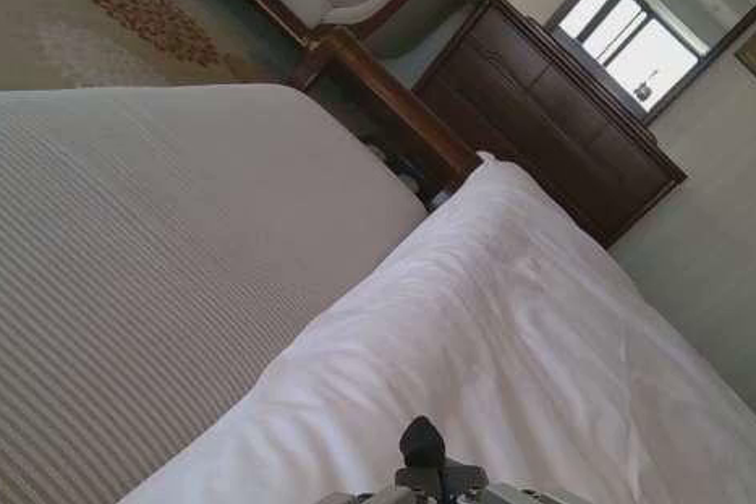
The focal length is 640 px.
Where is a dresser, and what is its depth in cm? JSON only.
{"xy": [507, 88], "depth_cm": 278.2}
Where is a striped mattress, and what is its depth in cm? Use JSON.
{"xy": [104, 256], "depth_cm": 62.2}
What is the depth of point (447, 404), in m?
0.522
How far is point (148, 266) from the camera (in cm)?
65.8
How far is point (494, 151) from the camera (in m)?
2.902
